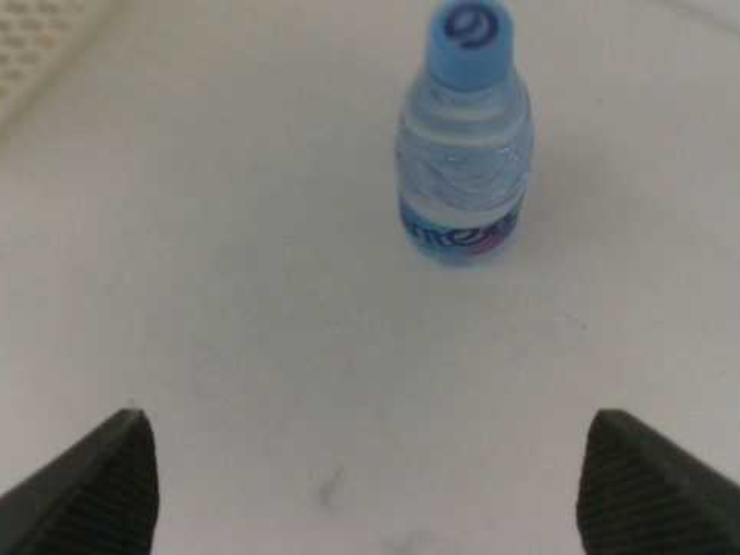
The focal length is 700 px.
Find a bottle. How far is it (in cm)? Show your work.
Pixel: (464, 147)
Edges: (398, 131), (534, 131)
Apparent size = 534 - 398 = 136 px
True size ~ 5.8 cm
Distance from the camera = focal length * true size / apparent size = 700 * 5.8 / 136 = 29.9 cm
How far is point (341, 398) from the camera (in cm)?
37.1
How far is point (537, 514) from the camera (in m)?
0.342
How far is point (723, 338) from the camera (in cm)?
35.9
